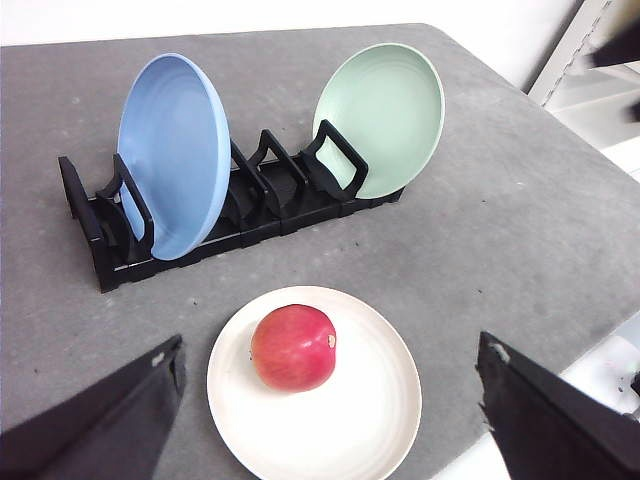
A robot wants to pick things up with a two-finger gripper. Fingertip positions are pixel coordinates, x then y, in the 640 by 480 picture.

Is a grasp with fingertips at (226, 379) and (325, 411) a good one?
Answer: No

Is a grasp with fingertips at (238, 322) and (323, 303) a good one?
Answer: No

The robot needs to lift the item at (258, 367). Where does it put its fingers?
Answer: [[251, 327], [338, 370]]

